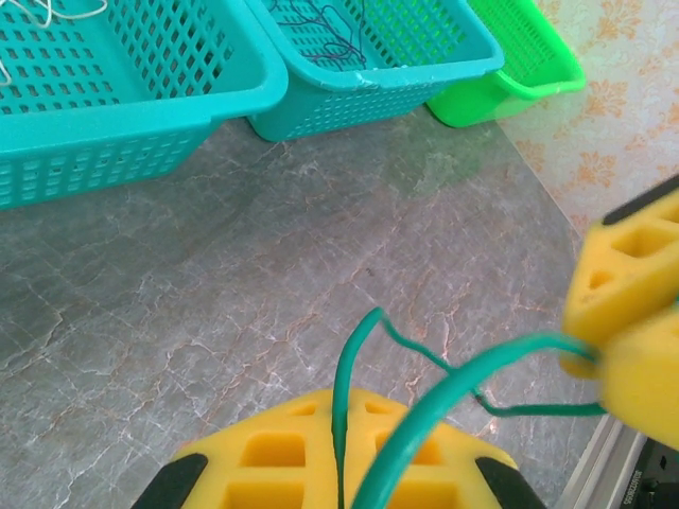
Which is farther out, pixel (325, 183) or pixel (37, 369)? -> pixel (325, 183)
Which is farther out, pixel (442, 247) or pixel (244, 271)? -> pixel (442, 247)
